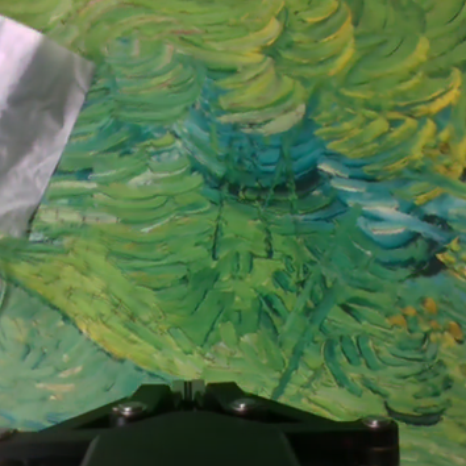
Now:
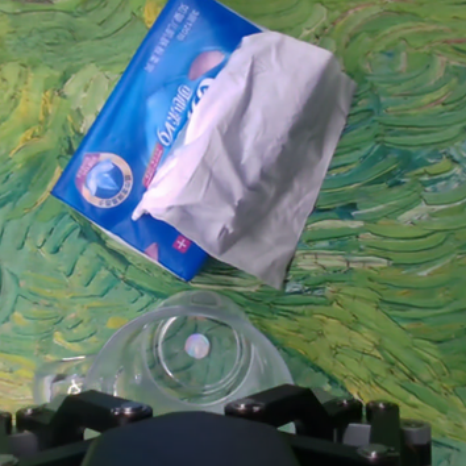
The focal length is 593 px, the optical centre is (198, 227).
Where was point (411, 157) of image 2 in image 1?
[140, 130]
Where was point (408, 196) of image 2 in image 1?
[136, 164]
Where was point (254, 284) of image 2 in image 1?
[1, 233]
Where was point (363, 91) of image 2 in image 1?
[102, 72]
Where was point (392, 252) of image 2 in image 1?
[121, 210]
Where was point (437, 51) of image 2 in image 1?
[166, 41]
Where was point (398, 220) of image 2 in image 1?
[127, 184]
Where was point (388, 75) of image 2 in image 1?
[124, 59]
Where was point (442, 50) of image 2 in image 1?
[171, 40]
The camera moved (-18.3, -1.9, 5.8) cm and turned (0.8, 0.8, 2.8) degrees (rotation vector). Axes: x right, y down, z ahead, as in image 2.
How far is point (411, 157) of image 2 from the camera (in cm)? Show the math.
In image 1: (140, 130)
Lens distortion: small
With the camera's turn undone = (140, 130) rotated by (-0.8, -0.8, -2.8) degrees = (127, 141)
Disparity in x = 127 − 411 = -284 px
Pixels from centre = 127 − 198 = -71 px
Depth = (focal length × move right − pixels from centre × move ahead) / disparity = (593 × (-18.3) − (-71) × 5.8) / (-284) = (-10851.9 − (-411.8)) / (-284) = -10440.1 / (-284) = 36.8 cm
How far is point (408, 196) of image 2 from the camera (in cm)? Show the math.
In image 1: (136, 164)
Lens distortion: small
With the camera's turn undone = (136, 164) rotated by (-0.8, -0.8, -2.8) degrees = (125, 176)
Disparity in x = 125 − 408 = -283 px
Pixels from centre = 125 − 198 = -73 px
Depth = (focal length × move right − pixels from centre × move ahead) / disparity = (593 × (-18.3) − (-73) × 5.8) / (-283) = (-10851.9 − (-423.4)) / (-283) = -10428.5 / (-283) = 36.8 cm
